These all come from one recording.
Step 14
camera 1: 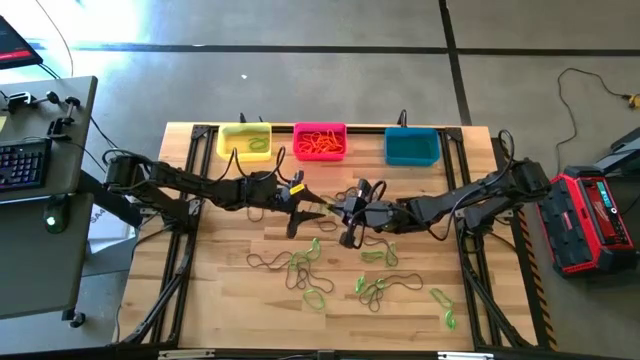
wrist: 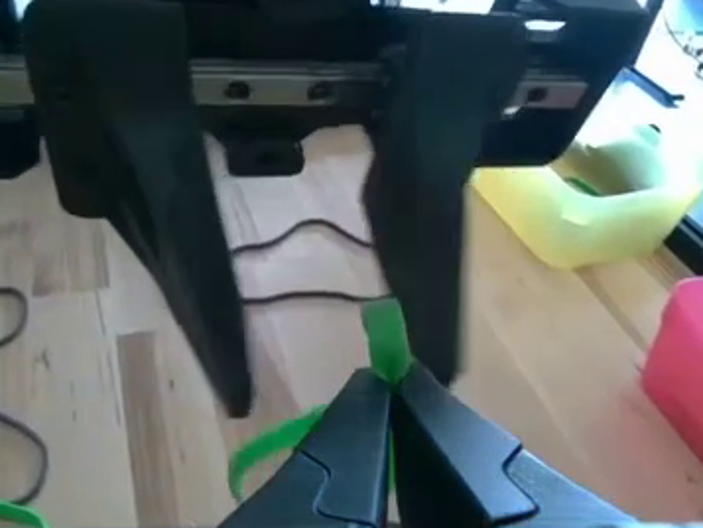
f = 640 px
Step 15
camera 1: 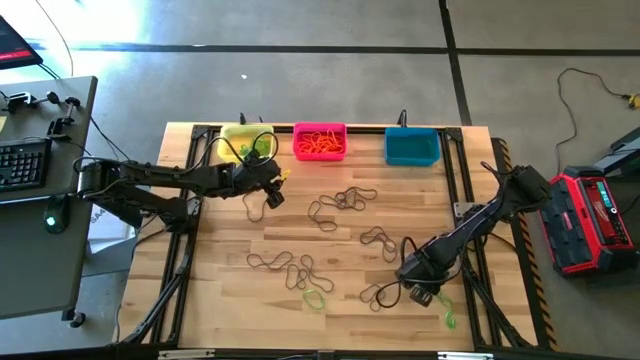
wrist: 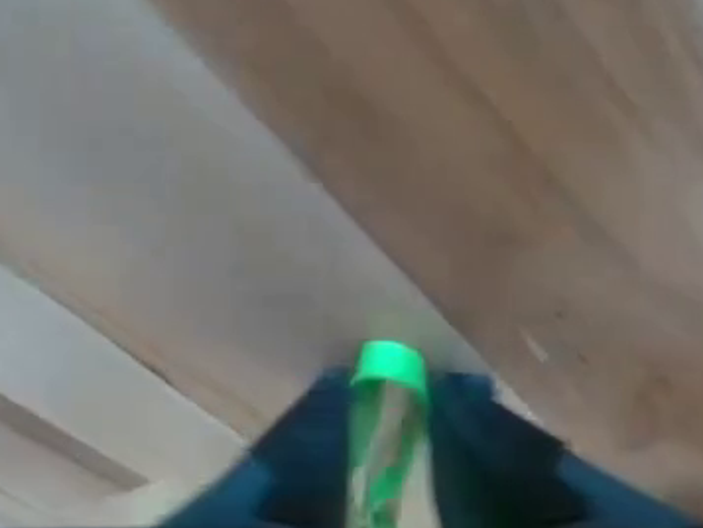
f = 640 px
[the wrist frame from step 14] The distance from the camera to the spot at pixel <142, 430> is 0.308 m.
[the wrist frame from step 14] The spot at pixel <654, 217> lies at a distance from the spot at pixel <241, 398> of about 0.398 m.
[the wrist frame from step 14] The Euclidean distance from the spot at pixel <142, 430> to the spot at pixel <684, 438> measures 0.290 m.
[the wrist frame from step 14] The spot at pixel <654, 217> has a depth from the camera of 0.433 m.
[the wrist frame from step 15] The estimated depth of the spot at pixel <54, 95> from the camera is 0.073 m.
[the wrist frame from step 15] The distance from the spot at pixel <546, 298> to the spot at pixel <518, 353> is 0.012 m.
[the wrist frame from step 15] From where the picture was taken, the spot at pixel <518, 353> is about 0.096 m away.
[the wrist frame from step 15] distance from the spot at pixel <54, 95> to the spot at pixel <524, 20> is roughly 0.052 m
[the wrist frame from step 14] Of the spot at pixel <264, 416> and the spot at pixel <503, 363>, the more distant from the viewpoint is the spot at pixel <503, 363>.
